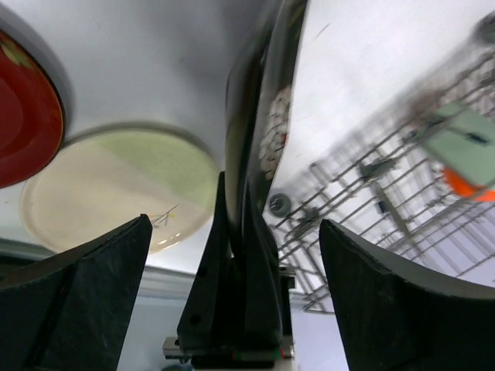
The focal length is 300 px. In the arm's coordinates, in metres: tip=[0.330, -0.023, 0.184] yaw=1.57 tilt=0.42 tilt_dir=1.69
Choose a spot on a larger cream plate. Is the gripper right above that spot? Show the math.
Larger cream plate: pixel (119, 174)
Where the gripper would land: (160, 72)
Gap right in the image ≈ -0.063 m
Gap up in the image ≈ -0.096 m
Image right, in the arm's axes = (cos(yaw), sin(yaw)) = (cos(1.57), sin(1.57)) = (0.001, 1.000)
Image up, in the arm's axes = (-sin(yaw), cos(yaw)) = (-1.000, 0.001)
Move = gap right × image right + gap up × image up = -0.063 × (0.001, 1.000) + (-0.096) × (-1.000, 0.001) = (0.096, -0.063) m
Goal = tip + move = (0.330, -0.023) + (0.096, -0.063) = (0.426, -0.086) m
Distance to move = √(0.096² + (-0.063)²) = 0.115 m
Lined up (within 0.02 m)? 0.115 ≥ 0.02, so no
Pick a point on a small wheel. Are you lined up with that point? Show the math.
Small wheel: pixel (281, 204)
Where the gripper would land: (160, 72)
Gap right in the image ≈ 0.118 m
Gap up in the image ≈ -0.202 m
Image right, in the arm's axes = (cos(yaw), sin(yaw)) = (cos(1.57), sin(1.57)) = (0.001, 1.000)
Image up, in the arm's axes = (-sin(yaw), cos(yaw)) = (-1.000, 0.001)
Move = gap right × image right + gap up × image up = 0.118 × (0.001, 1.000) + (-0.202) × (-1.000, 0.001) = (0.202, 0.118) m
Goal = tip + move = (0.330, -0.023) + (0.202, 0.118) = (0.532, 0.095) m
Distance to move = √(0.202² + 0.118²) = 0.234 m
Lined up (within 0.02 m)? 0.234 ≥ 0.02, so no
